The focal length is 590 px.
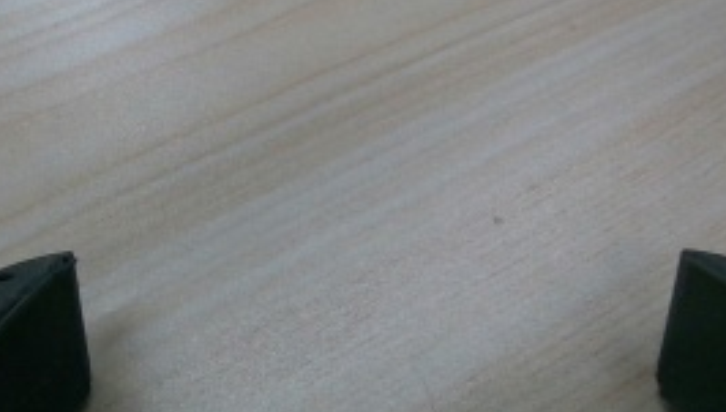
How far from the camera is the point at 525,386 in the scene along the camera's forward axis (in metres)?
0.101

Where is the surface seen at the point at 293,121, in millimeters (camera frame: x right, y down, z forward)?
(-14, -17, 122)

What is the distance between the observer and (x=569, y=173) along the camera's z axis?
0.395 feet

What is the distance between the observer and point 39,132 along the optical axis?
116mm

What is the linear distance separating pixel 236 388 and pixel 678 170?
9.5 cm

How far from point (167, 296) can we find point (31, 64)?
0.205 feet

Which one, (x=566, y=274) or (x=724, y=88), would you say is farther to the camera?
(x=724, y=88)

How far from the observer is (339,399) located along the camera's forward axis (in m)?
0.098

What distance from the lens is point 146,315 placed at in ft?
0.335

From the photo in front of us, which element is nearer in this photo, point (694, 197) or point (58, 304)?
point (58, 304)

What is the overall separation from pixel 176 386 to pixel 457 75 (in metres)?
0.086

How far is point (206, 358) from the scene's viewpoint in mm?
99

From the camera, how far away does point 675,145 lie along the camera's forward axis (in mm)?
125

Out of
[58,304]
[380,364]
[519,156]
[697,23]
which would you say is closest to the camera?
[58,304]

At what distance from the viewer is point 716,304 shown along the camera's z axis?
78mm

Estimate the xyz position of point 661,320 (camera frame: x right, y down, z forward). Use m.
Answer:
(0.054, 0.021, 0.110)

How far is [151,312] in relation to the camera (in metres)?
0.102

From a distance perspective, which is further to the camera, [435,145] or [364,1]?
[364,1]

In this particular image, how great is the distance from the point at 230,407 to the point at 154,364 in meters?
0.015

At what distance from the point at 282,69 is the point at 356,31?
20mm

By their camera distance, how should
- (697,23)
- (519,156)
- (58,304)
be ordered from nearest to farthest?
(58,304), (519,156), (697,23)

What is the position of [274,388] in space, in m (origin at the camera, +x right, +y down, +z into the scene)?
(-0.015, 0.031, 0.098)
